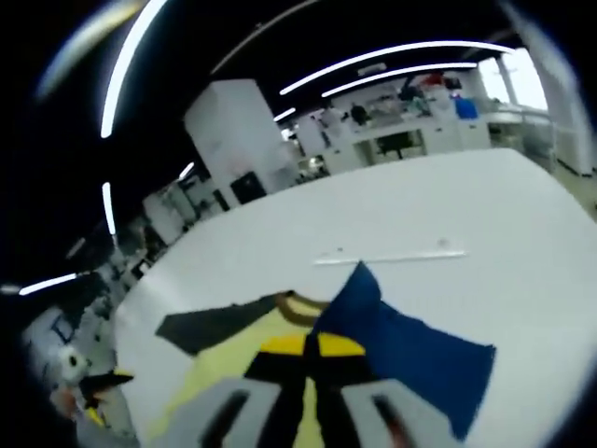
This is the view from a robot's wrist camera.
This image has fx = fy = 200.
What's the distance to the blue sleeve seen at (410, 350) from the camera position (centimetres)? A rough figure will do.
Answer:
17
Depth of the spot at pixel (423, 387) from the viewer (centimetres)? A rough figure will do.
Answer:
13
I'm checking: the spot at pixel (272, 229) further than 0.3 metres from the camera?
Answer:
yes
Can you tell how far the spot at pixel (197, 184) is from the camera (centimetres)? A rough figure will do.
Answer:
466
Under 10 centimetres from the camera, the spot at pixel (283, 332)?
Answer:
no
